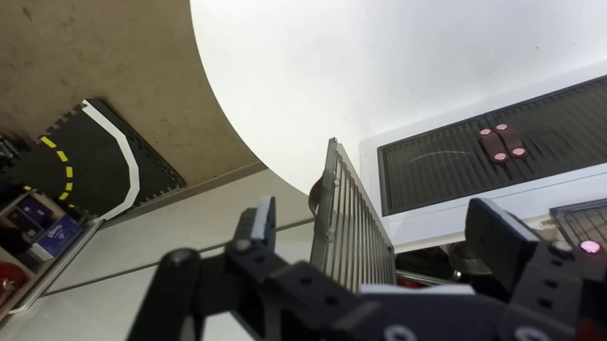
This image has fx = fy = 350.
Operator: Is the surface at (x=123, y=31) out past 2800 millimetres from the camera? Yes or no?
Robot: no
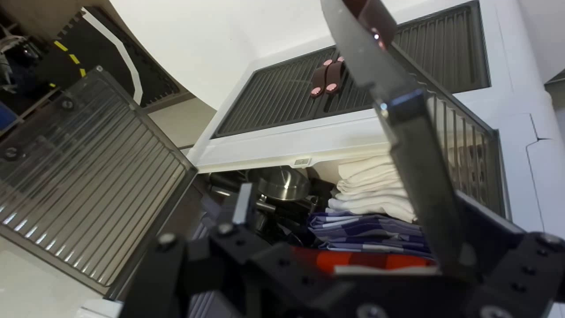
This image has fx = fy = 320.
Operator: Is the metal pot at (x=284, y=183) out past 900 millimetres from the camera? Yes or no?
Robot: no
